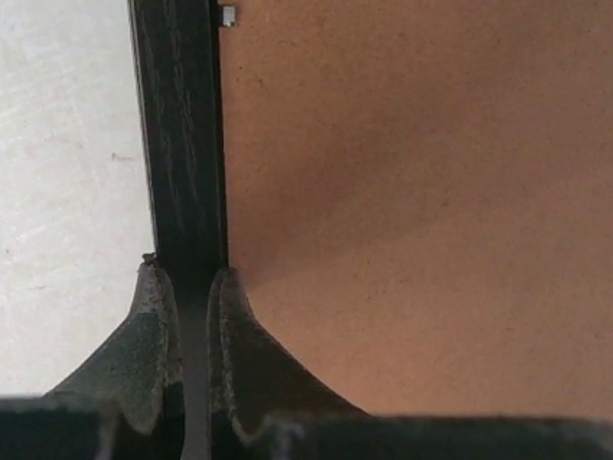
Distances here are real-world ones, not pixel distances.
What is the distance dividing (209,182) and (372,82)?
0.146ft

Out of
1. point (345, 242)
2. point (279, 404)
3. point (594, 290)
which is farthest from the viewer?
point (594, 290)

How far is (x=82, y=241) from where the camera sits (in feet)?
0.562

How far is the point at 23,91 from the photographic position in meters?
0.147

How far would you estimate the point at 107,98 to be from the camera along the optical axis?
153 mm

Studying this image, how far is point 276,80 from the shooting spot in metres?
0.140

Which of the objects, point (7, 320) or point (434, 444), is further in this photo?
point (7, 320)

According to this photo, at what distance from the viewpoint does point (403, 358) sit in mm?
193

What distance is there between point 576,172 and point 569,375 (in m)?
0.074

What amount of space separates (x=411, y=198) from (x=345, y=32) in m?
0.048

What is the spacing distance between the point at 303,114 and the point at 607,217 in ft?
0.317

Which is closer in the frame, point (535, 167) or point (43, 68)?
point (43, 68)

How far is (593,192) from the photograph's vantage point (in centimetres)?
18.3

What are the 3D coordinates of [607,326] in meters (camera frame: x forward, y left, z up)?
(0.211, -0.092, -0.030)

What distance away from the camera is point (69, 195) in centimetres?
16.3

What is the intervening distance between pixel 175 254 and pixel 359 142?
0.052 meters

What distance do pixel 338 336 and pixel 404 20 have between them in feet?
0.286

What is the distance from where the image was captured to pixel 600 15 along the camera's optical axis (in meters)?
0.158

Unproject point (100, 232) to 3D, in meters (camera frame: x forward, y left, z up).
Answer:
(0.171, 0.059, -0.001)

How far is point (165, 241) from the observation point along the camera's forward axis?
5.69 inches

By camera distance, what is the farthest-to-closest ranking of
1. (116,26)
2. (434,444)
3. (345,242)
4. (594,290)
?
(594,290)
(345,242)
(116,26)
(434,444)

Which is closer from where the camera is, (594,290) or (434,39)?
(434,39)

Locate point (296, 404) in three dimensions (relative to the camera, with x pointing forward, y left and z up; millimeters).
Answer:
(76, 2, -21)
